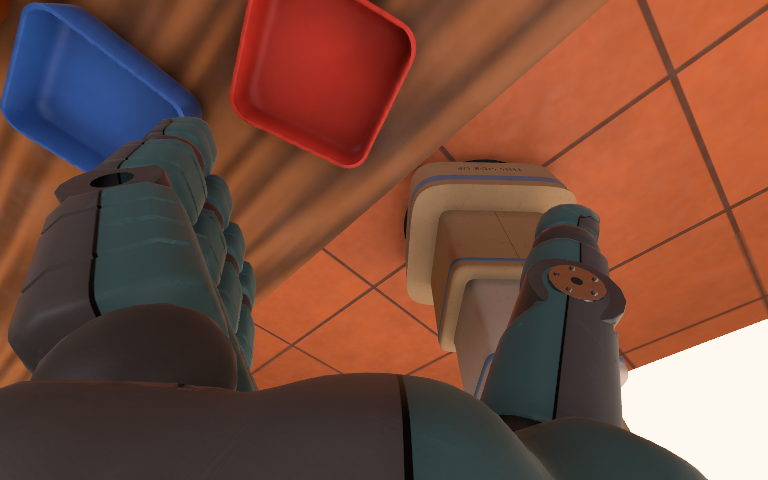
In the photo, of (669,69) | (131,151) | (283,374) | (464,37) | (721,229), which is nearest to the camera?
(131,151)

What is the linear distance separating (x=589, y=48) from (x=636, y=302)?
45.62 inches

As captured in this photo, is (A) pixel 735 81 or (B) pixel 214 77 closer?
(B) pixel 214 77

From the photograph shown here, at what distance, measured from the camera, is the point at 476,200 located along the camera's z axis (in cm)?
95.2

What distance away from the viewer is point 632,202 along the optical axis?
1163 mm

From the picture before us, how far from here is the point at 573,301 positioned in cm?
10.3

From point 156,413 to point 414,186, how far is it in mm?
1022

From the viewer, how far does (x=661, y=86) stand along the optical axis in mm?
942

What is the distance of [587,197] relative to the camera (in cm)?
115.6

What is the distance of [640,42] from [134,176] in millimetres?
1234

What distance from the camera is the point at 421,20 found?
0.21 metres

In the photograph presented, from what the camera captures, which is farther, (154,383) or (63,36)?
(63,36)

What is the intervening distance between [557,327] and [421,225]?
0.92 m

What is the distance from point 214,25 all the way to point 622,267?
161.3 cm

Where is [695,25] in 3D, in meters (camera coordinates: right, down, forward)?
(0.842, -0.580, 0.855)

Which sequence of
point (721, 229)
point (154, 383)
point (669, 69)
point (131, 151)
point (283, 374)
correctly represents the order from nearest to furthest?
point (154, 383) → point (131, 151) → point (669, 69) → point (721, 229) → point (283, 374)

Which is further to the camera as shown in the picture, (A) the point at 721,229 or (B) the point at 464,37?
(A) the point at 721,229

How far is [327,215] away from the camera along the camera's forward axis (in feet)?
0.96

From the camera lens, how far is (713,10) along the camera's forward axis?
836 mm

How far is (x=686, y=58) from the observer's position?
2.951 ft

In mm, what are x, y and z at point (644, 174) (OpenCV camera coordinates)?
(906, -228, 1100)

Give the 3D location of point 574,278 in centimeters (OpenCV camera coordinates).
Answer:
(6.7, 1.4, 11.1)

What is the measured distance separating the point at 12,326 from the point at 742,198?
5.742ft
